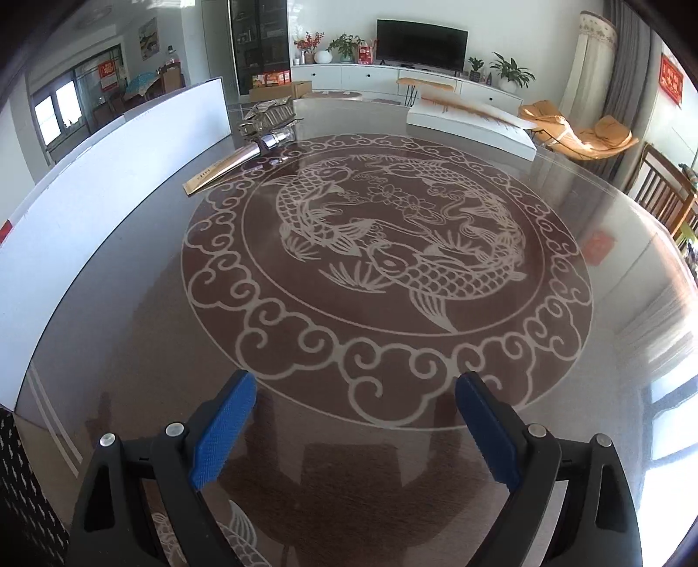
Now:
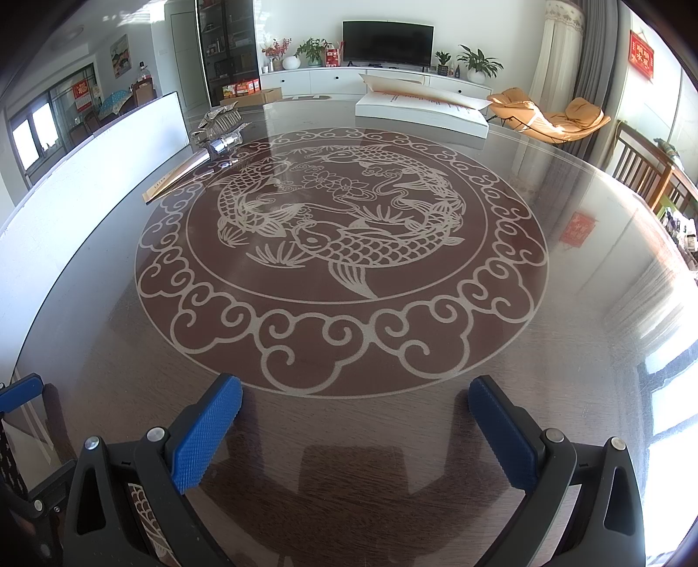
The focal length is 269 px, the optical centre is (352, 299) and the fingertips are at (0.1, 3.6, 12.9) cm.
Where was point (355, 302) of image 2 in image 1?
[438, 335]
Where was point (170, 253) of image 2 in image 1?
[226, 258]
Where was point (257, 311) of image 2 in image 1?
[339, 338]
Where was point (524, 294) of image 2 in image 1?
[574, 333]
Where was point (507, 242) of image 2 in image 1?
[561, 280]
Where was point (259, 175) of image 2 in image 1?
[319, 179]
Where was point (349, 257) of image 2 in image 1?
[428, 286]
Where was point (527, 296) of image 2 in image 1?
[577, 335]
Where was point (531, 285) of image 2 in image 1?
[580, 324]
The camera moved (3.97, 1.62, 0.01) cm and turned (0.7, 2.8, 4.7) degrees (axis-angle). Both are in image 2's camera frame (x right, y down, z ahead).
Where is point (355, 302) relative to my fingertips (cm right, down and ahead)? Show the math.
In image 1: (438, 335)
Lens distortion: small
Corrected for the turn = (438, 335) rotated by (-0.7, -2.8, -4.7) degrees = (427, 331)
Parallax in x = 427 - 355 = 72 px
Pixels from centre = 427 - 352 = 75 px
Depth = (focal length · move right - pixels from centre · move ahead) / parallax = (269 · 3.97 - 75 · 0.01) / 72 = (1067.93 - 0.75) / 72 = 1067.18 / 72 = 14.8 cm
Right of the camera = (x - centre x) · depth / focal length = (355 - 352) · 14.8 / 269 = 0.2 cm
Down from the camera = (y - centre y) · depth / focal length = (302 - 299) · 14.8 / 269 = 0.2 cm
Offset = (right, down, depth) - fingertips = (0.2, 0.2, 14.8) - (0.1, 3.6, 12.9) = (0.1, -3.4, 1.9) cm
Between the fingers? no
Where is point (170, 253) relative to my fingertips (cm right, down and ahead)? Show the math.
In image 1: (226, 258)
Lens distortion: too large to triangulate
Depth ≈ 16.9 cm
Right of the camera ≈ -13.9 cm
Down from the camera ≈ -3.5 cm
Offset = (right, down, depth) - fingertips = (-13.9, -3.5, 16.9) - (0.1, 3.6, 12.9) = (-14.0, -7.1, 4.0) cm
Between the fingers? no
